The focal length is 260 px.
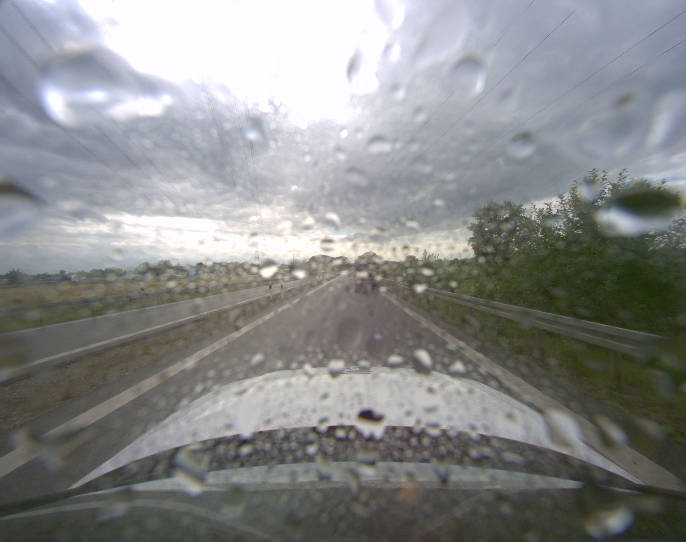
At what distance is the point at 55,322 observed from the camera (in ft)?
34.9

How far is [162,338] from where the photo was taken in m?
6.19

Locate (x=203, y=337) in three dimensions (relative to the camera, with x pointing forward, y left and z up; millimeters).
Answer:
(6378, 3586, -1659)

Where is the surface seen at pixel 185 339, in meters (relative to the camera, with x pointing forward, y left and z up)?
(6.27, 3.96, -1.70)

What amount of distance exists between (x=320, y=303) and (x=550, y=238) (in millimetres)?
9157

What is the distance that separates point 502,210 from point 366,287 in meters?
77.0

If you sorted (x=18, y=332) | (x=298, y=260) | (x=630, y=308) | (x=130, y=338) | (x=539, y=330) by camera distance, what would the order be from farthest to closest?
(x=298, y=260)
(x=18, y=332)
(x=130, y=338)
(x=630, y=308)
(x=539, y=330)

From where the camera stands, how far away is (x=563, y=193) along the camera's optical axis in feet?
20.7

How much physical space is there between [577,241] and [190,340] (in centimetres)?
980

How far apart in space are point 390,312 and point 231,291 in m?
20.6

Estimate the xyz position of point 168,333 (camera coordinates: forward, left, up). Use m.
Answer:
(6.98, 4.87, -1.72)

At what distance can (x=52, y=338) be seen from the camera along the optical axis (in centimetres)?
698

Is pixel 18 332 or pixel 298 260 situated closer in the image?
pixel 18 332

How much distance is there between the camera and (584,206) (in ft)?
21.0

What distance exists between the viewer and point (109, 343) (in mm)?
5989

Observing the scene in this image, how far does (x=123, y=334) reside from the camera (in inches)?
266

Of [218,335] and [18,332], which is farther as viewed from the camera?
[18,332]

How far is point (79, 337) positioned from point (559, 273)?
12331mm

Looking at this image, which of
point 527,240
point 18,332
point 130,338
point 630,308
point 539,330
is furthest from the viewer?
point 18,332

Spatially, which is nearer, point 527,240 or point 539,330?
point 539,330

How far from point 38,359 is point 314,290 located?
15694mm

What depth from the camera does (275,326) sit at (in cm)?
730

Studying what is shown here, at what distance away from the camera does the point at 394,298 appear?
13930 mm
